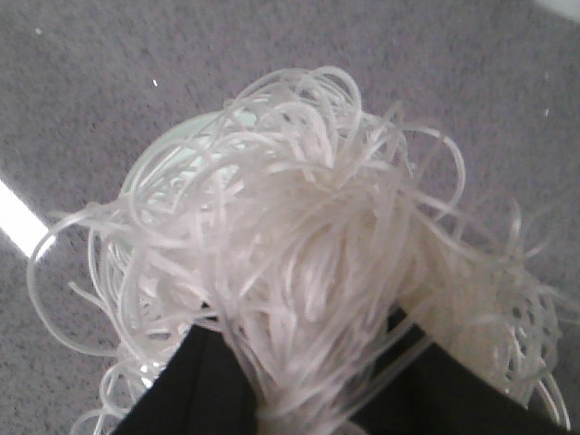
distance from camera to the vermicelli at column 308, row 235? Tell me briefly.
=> The camera is 10.0 centimeters from the vermicelli at column 308, row 235.
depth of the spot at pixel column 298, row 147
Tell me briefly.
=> About 12.9 centimeters from the camera.
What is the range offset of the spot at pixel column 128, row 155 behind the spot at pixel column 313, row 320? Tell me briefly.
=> Estimated 35.0 centimeters.
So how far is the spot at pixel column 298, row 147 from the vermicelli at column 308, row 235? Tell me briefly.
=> Roughly 3.8 centimeters in a straight line.
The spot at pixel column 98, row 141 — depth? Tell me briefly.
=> The depth is 45.5 centimeters.
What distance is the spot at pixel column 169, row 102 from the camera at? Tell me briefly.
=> That's 46.1 centimeters.
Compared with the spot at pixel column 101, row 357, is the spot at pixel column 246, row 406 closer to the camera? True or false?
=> True.
